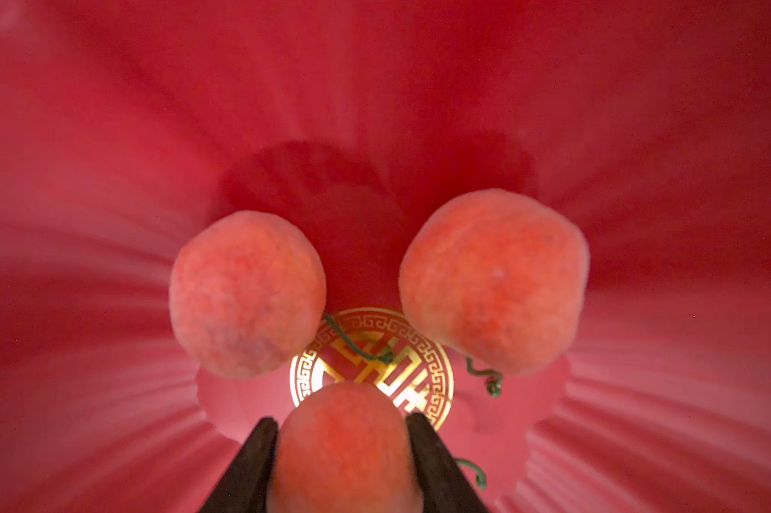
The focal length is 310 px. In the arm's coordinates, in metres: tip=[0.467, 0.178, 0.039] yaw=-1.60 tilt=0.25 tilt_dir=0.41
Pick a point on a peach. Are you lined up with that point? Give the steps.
Peach: at (246, 293)
Where the gripper would land: (350, 386)
Error right in the picture: about -0.021 m
Error up in the picture: about 0.047 m
Picture right, in the arm's axes = (cos(yaw), sin(yaw)) = (cos(-1.60), sin(-1.60)) = (-0.029, -1.000)
Picture up, in the arm's axes = (-sin(yaw), cos(yaw)) = (1.000, -0.029)
Move = error right * picture right + error up * picture up = -0.021 * (-0.029, -1.000) + 0.047 * (1.000, -0.029) = (0.048, 0.020) m
Target = tip + move = (0.467, 0.178) + (0.048, 0.020) = (0.515, 0.198) m
Length of the move = sqrt(0.048^2 + 0.020^2) = 0.052 m
Lined up (within 0.02 m)? 0.052 >= 0.02, so no
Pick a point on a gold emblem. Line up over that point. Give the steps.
Gold emblem: at (415, 379)
Where the gripper would land: (350, 386)
Error right in the picture: about 0.024 m
Error up in the picture: about 0.005 m
Picture right, in the arm's axes = (cos(yaw), sin(yaw)) = (cos(-1.60), sin(-1.60)) = (-0.029, -1.000)
Picture up, in the arm's axes = (-sin(yaw), cos(yaw)) = (1.000, -0.029)
Move = error right * picture right + error up * picture up = 0.024 * (-0.029, -1.000) + 0.005 * (1.000, -0.029) = (0.004, -0.024) m
Target = tip + move = (0.467, 0.178) + (0.004, -0.024) = (0.471, 0.154) m
Length of the move = sqrt(0.004^2 + (-0.024)^2) = 0.024 m
Lined up before the move (within 0.02 m)? 0.024 >= 0.02, so no
